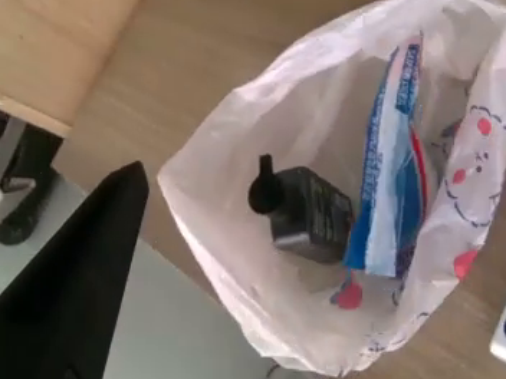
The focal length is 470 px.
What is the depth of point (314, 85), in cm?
44.1
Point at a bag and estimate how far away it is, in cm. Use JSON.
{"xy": [324, 316], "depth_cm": 39.5}
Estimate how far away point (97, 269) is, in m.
0.09
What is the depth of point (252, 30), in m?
0.58
